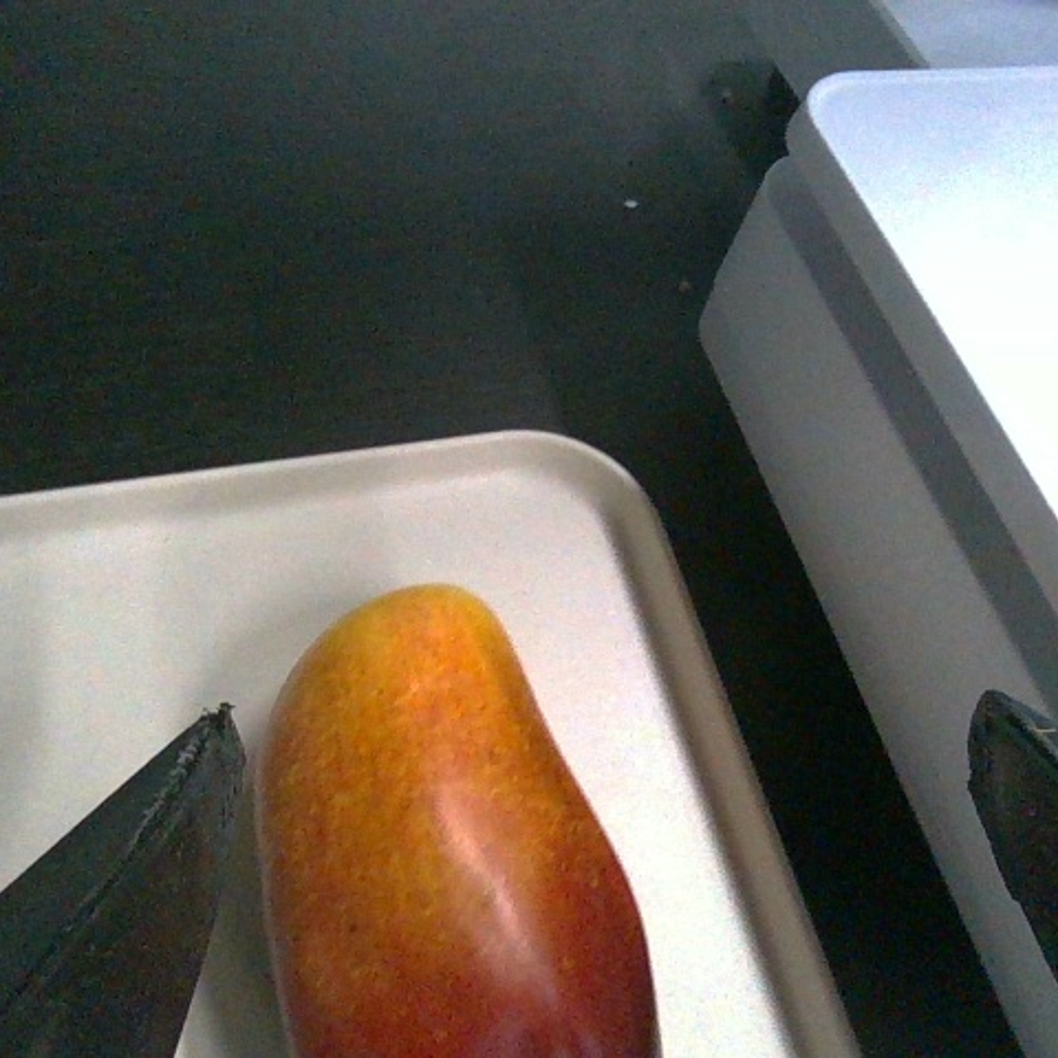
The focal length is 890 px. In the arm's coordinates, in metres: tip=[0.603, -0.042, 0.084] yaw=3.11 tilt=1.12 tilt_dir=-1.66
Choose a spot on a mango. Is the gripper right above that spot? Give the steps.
Mango: pixel (452, 909)
Spot straight below the gripper: (543, 860)
Error right in the image ≈ -0.014 m
Error up in the image ≈ -0.008 m
Image right, in the arm's axes = (cos(yaw), sin(yaw)) = (cos(3.11), sin(3.11)) = (-1.000, 0.032)
Image up, in the arm's axes = (-sin(yaw), cos(yaw)) = (-0.032, -1.000)
Move = error right · image right + error up · image up = -0.014 · (-1.000, 0.032) + (-0.008) · (-0.032, -1.000) = (0.014, 0.008) m
Goal = tip + move = (0.603, -0.042) + (0.014, 0.008) = (0.617, -0.034) m
Length of the move = √(0.014² + 0.008²) = 0.016 m
Lined up (within 0.02 m)? 0.016 < 0.02, so yes
